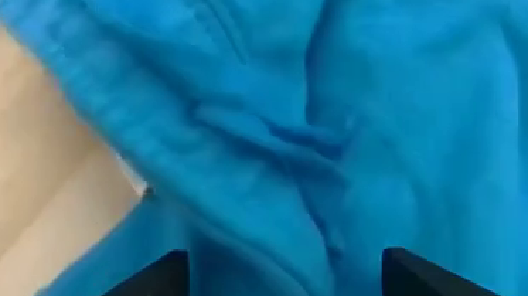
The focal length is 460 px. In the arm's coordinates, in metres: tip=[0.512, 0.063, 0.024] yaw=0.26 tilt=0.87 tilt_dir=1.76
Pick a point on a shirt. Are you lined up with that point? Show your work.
Shirt: pixel (275, 215)
Spot straight below the gripper: (291, 272)
Offset right in the picture: about -0.005 m
Offset up in the picture: about 0.010 m
Picture right, in the arm's axes = (cos(yaw), sin(yaw)) = (cos(0.26), sin(0.26)) = (0.966, 0.257)
Picture up, in the arm's axes = (-sin(yaw), cos(yaw)) = (-0.257, 0.966)
Move = offset right * picture right + offset up * picture up = -0.005 * (0.966, 0.257) + 0.010 * (-0.257, 0.966) = (-0.007, 0.008) m
Goal = tip + move = (0.512, 0.063) + (-0.007, 0.008) = (0.505, 0.071) m
Distance to move = sqrt((-0.007)^2 + 0.008^2) = 0.011 m
Lined up (within 0.02 m)? 0.011 < 0.02, so yes
